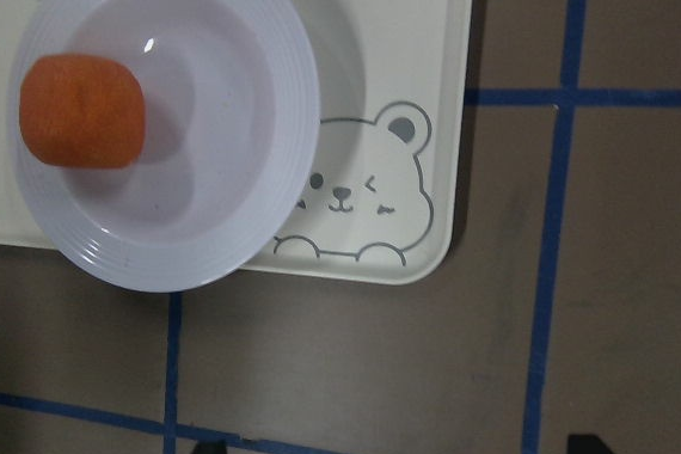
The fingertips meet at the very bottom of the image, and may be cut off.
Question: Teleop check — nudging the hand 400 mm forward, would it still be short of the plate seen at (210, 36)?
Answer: no

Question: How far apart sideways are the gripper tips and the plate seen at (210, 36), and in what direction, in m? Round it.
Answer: Looks like 0.10 m left.

